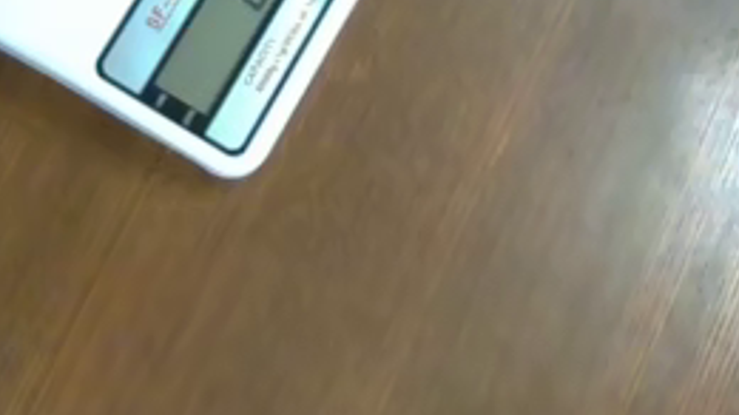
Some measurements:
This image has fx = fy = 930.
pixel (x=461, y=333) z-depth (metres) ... 0.320
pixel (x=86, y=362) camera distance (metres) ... 0.294
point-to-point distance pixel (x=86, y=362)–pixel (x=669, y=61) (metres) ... 0.232
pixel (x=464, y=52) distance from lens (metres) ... 0.336
